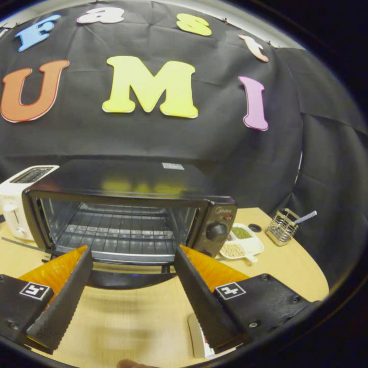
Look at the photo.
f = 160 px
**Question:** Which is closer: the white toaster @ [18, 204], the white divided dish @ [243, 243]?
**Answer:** That's the white toaster.

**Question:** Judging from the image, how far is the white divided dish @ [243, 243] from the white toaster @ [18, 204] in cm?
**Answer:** My estimate is 55.8cm.

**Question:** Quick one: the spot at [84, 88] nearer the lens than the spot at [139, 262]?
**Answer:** no

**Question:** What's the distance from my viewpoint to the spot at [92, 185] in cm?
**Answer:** Around 20.7cm.

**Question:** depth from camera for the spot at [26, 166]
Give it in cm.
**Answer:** The depth is 38.0cm.

